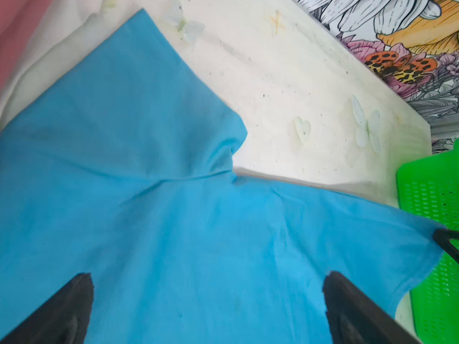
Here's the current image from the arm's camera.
[INFO] fingertip approach distance the blue cloth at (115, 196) (cm): 8.3
[INFO] sideways offset of the blue cloth from fingertips (cm): 7.1 to the left
